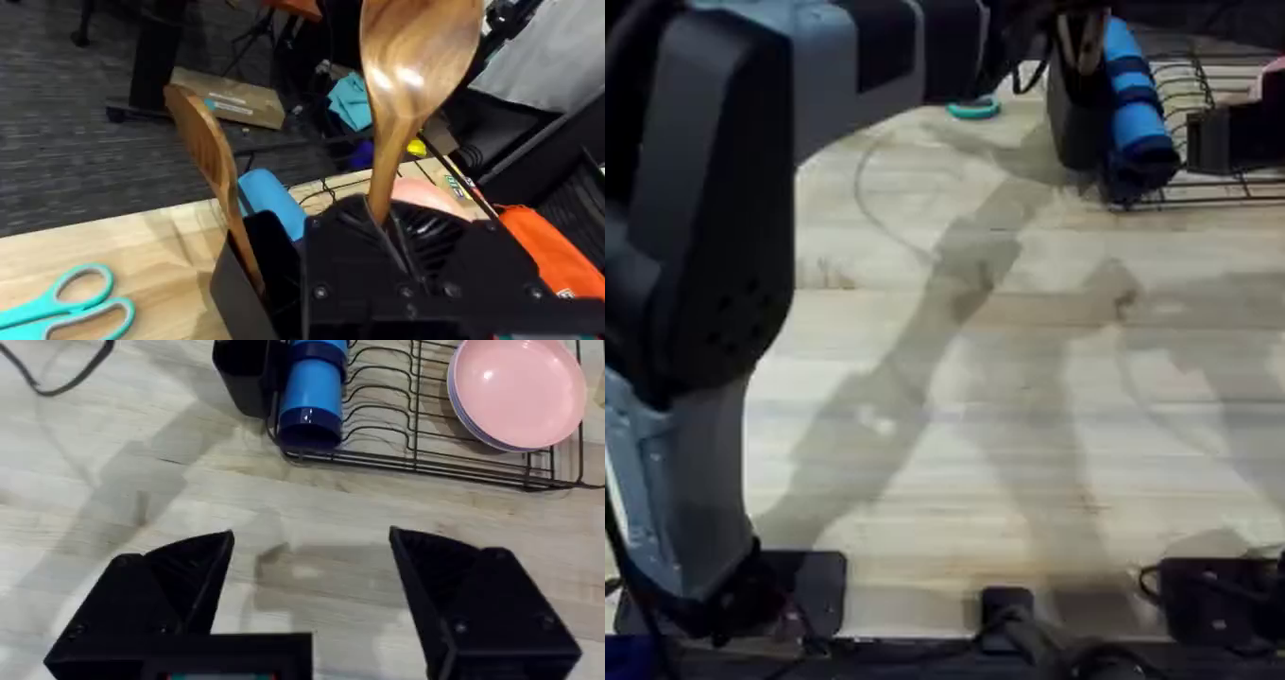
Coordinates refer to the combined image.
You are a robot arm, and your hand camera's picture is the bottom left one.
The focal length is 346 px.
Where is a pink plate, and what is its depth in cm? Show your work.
Position in the image: (515, 383)
Endpoints: (449, 396), (586, 396)
Size in pixels = 586 − 449 = 137 px
True size ≈ 18.1 cm
Distance = focal length × true size ÷ size in pixels = 346 × 18.1 ÷ 137 = 45.7 cm
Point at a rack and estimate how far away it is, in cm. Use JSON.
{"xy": [416, 453], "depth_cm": 47.3}
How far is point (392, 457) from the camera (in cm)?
46.7
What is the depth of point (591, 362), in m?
0.522
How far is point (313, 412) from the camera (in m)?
0.371
